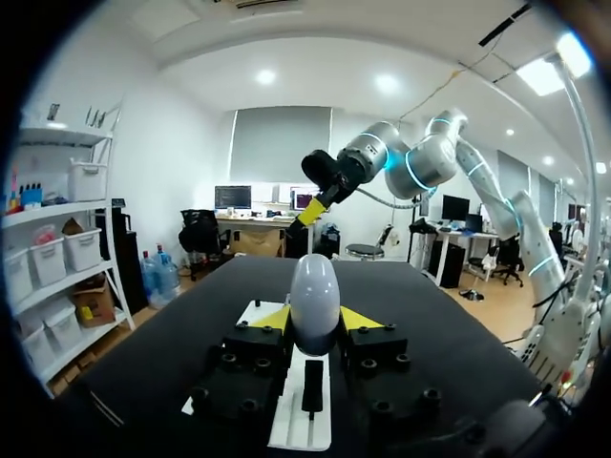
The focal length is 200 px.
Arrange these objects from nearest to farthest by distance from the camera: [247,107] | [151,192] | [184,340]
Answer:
[184,340]
[151,192]
[247,107]

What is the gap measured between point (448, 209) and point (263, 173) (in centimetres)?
275.2

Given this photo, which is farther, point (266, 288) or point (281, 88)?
point (281, 88)

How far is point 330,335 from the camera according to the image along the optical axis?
9.3 centimetres

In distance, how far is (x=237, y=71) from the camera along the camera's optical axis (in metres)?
1.634

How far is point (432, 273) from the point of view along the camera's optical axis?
234.3 cm

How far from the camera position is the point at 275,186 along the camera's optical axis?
2.907 m

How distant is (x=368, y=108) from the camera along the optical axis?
256.9 centimetres

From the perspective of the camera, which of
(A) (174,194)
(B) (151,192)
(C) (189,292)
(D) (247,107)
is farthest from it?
(D) (247,107)

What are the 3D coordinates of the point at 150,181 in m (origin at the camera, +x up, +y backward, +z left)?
(0.565, -1.617, 1.812)

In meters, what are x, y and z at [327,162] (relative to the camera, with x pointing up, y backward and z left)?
(0.129, -0.355, -0.024)

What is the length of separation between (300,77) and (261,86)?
561 millimetres

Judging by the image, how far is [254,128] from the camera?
2.788m

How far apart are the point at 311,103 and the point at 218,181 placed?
1.921 meters

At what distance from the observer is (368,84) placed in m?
1.898

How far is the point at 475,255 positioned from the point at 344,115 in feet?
10.291

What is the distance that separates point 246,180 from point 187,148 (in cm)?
106.9

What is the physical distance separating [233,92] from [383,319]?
3.041 metres

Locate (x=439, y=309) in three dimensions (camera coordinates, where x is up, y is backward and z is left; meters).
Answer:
(-0.174, -0.368, -0.283)

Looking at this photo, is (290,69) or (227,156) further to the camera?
(227,156)

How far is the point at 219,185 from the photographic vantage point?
2.929 meters

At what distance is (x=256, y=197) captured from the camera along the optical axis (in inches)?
115.81

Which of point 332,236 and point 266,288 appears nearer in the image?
point 266,288
